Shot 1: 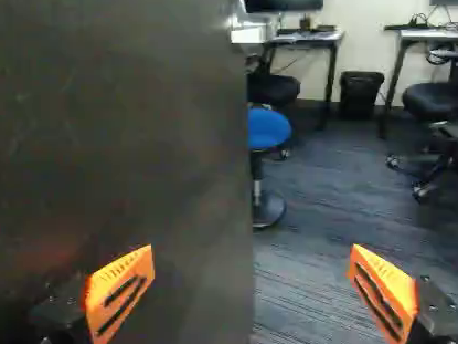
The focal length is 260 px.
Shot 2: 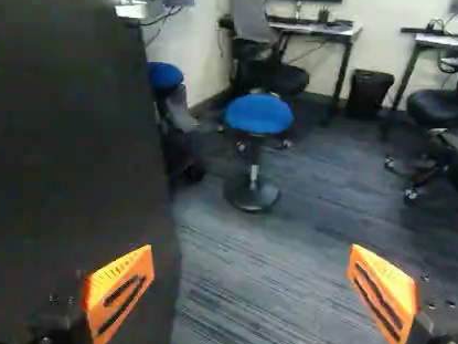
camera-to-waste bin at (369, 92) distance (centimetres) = 247
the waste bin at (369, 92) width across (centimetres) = 33
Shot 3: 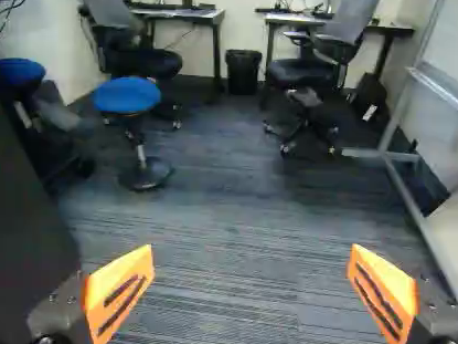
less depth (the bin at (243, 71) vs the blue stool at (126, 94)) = blue stool
